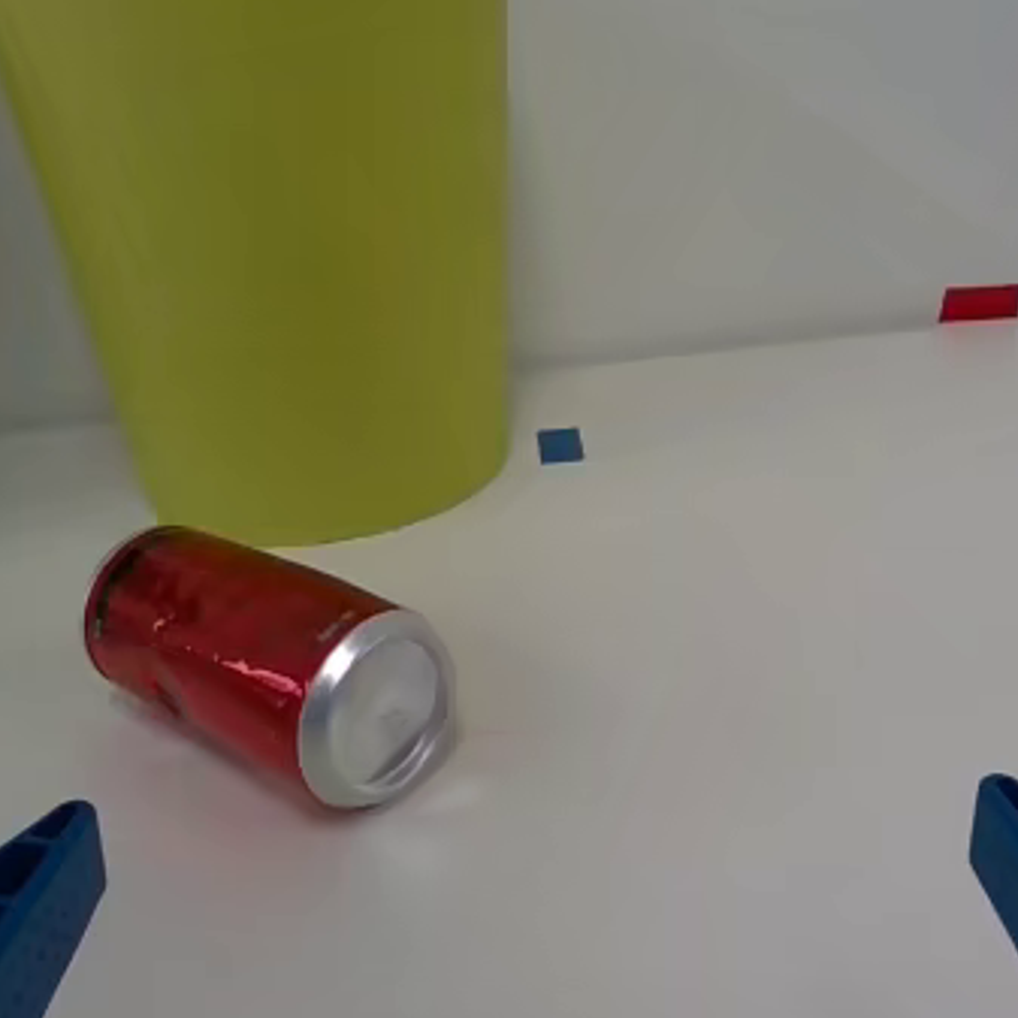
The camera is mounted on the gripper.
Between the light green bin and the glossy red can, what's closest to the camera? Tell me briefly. the glossy red can
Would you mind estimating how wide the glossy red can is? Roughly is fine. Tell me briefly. Around 2in across.
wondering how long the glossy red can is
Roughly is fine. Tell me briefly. Roughly 4in.
